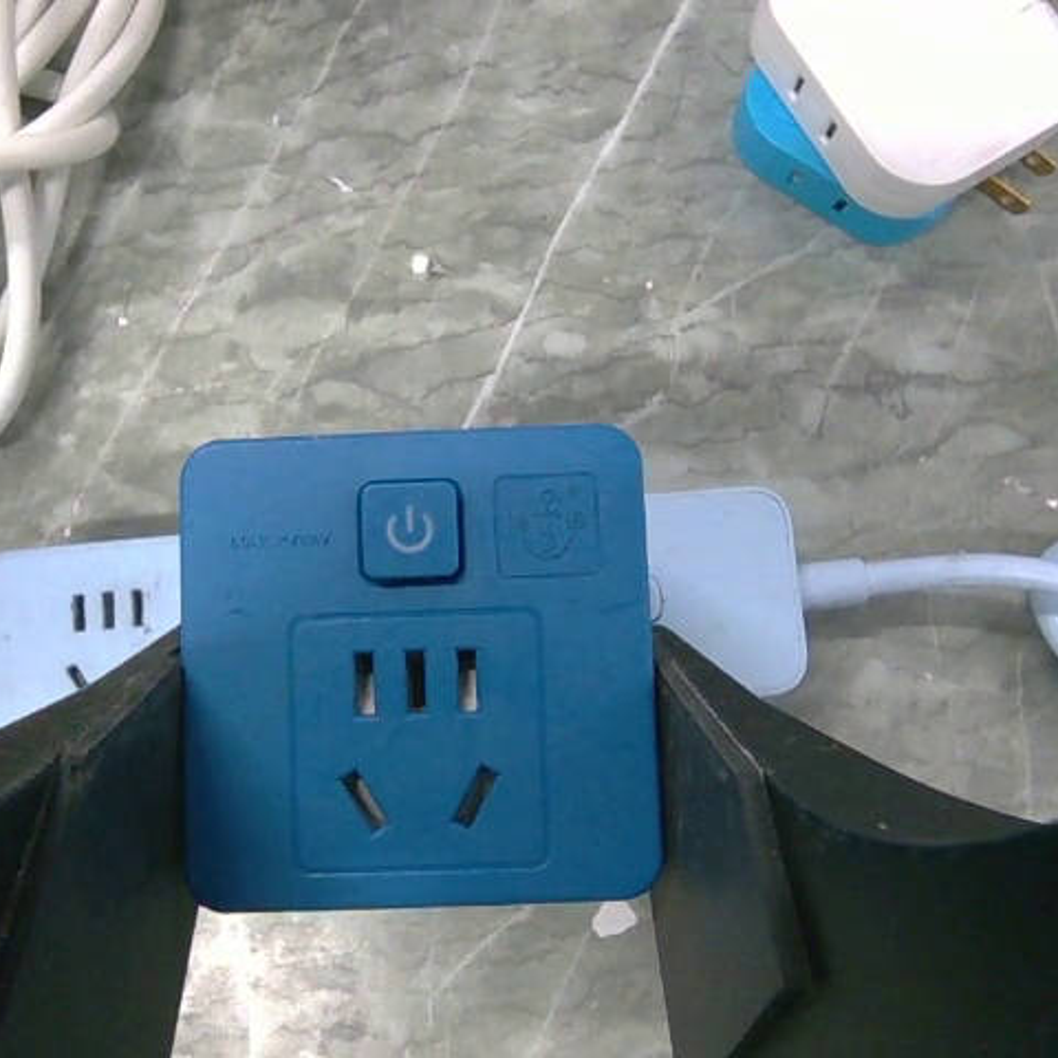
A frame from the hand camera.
the blue cube-shaped plastic socket adapter at (415, 638) distance from viewpoint: 11.5 centimeters
the blue cube-shaped plastic socket adapter at (415, 638) width estimate: 5.6 centimeters
depth at the white adapter at (929, 89): 20.3 centimeters
